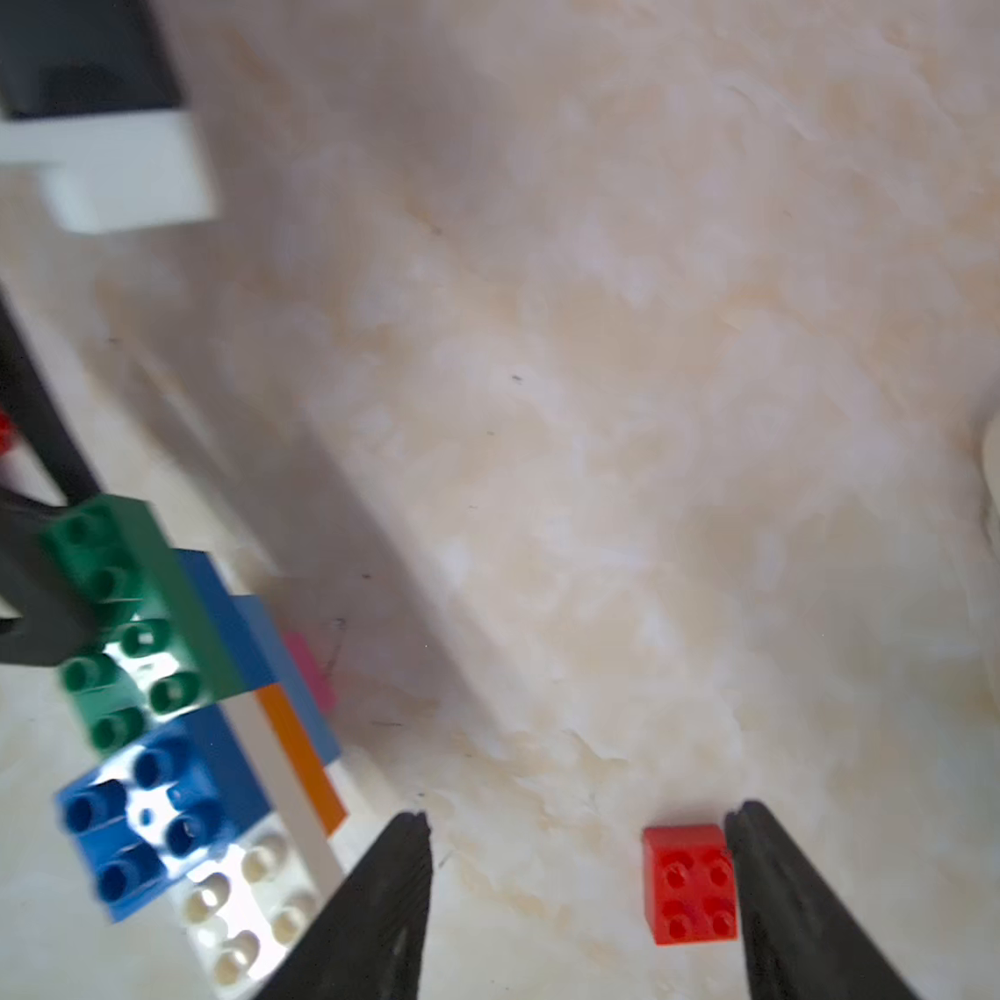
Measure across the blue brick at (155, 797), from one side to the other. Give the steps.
Actual size ~ 3.1 cm
Edges: (124, 749), (197, 863)
Size in pixels = sqrt((197 - 124)**2 + (863 - 749)**2) = 135 px
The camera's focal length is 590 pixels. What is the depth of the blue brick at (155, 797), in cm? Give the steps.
Depth = focal length * actual size / size in pixels = 590 * 3.1 / 135 = 13.5 cm
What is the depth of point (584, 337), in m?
0.268
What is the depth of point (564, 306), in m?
0.269
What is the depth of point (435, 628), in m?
0.243
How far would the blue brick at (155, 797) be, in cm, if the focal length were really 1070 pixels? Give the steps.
Depth = focal length * actual size / size in pixels = 1070 * 3.1 / 135 = 24.6 cm
